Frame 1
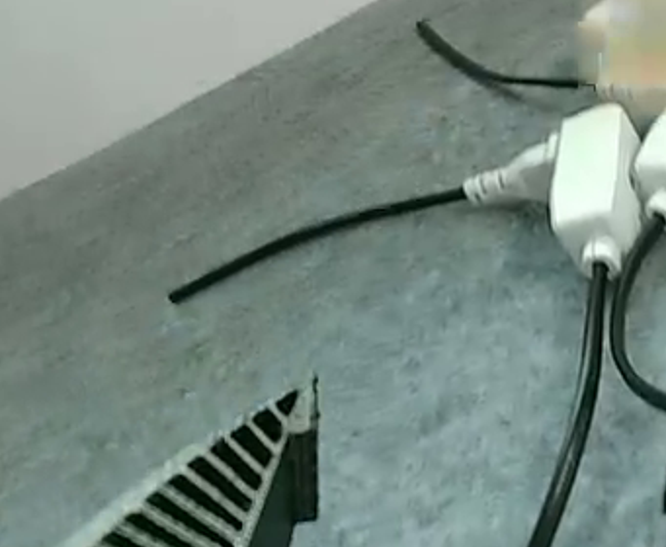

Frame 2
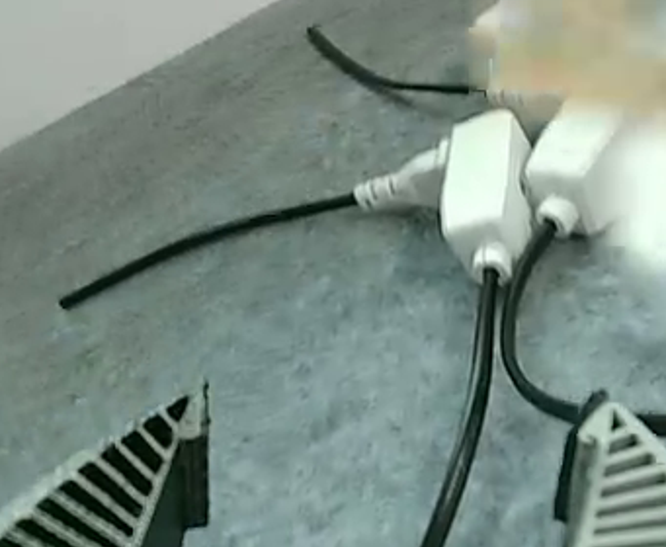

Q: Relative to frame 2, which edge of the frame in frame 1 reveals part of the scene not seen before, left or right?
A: left
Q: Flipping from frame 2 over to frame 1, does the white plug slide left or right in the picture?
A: right
